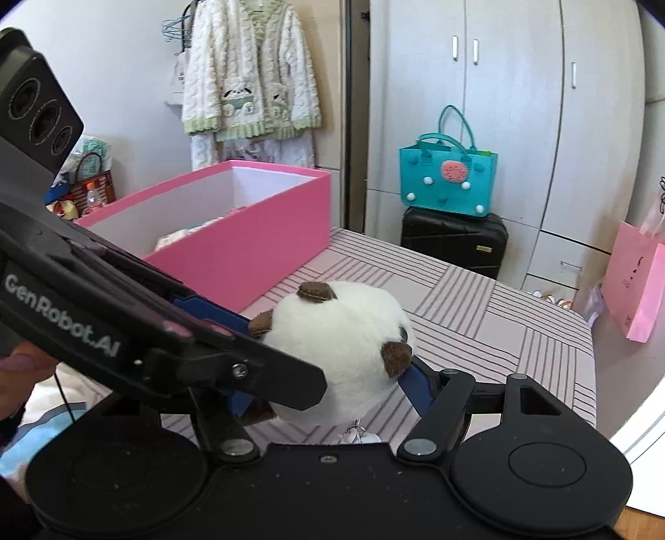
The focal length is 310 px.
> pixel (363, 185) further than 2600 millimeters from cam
no
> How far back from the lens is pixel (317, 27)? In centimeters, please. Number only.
99.8
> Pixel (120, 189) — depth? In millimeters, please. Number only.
1238
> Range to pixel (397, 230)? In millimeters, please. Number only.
1240
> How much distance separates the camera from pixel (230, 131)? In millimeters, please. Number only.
970
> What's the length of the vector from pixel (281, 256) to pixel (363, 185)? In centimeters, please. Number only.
101.7
